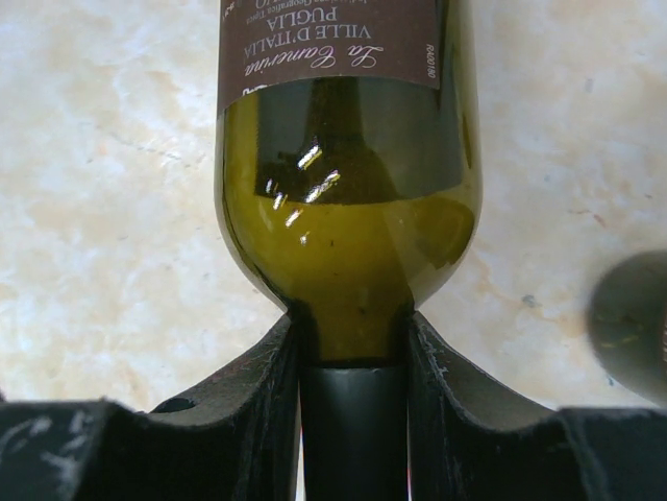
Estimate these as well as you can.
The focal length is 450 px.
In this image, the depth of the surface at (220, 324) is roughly 251 mm.
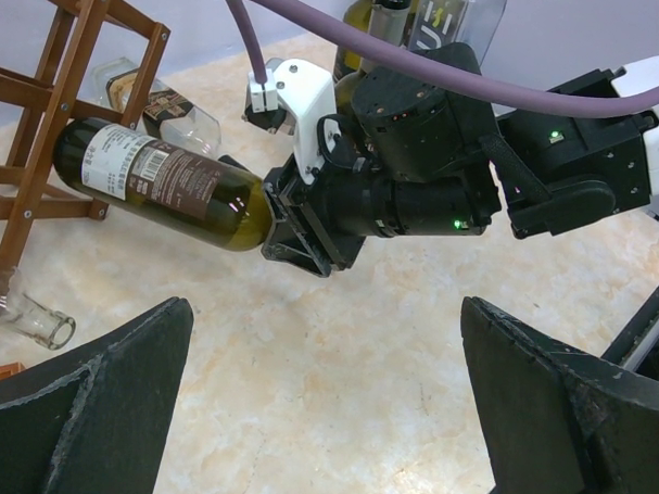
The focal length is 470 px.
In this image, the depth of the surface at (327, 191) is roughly 336 mm.
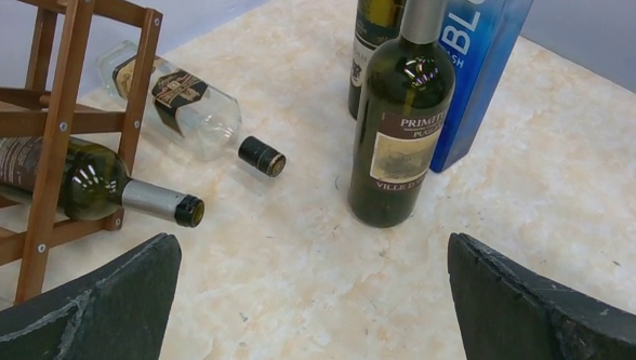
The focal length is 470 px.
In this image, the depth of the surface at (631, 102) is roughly 643 mm.
